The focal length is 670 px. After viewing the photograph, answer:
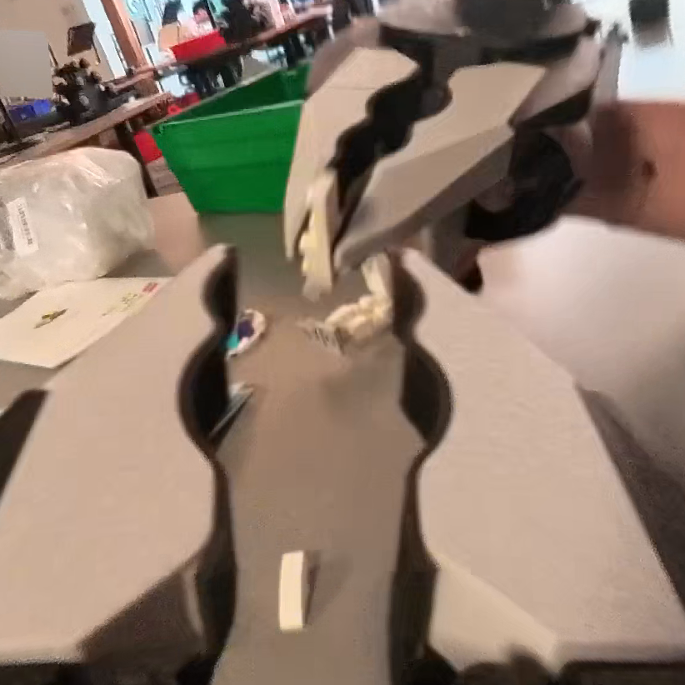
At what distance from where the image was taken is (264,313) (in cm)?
45.6

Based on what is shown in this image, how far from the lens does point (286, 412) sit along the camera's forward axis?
342 mm

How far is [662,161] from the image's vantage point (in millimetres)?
278

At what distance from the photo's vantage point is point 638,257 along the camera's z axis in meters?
0.374

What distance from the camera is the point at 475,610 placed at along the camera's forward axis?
0.069 m
